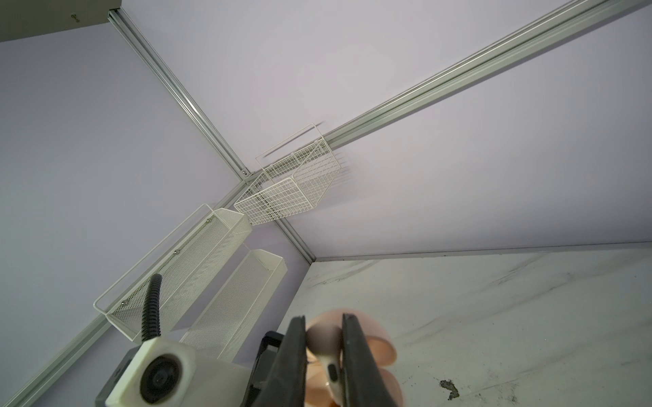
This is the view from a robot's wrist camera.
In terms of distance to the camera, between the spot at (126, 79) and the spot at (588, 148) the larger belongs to the spot at (126, 79).
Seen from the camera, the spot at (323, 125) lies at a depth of 55 centimetres.
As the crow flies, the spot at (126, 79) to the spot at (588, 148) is 102 centimetres.
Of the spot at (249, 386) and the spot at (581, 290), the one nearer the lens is the spot at (249, 386).
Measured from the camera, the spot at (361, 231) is 73 centimetres away.
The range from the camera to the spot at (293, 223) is 89 centimetres.
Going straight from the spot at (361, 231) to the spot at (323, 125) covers 34 centimetres.
